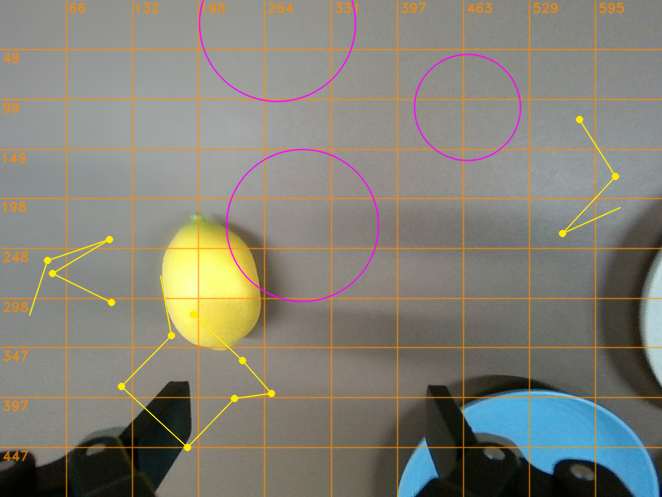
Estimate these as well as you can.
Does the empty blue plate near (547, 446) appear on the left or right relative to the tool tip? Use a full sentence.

From the hand's current position, the empty blue plate near (547, 446) is to the right.

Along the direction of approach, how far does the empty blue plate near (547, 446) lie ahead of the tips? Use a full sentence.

The empty blue plate near (547, 446) lies ahead of the gripper tips, along the gripper axis, by 138 millimetres.

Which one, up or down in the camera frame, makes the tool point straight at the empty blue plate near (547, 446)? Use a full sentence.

To face the empty blue plate near (547, 446) head-on, the arm should shift in its camera frame down.

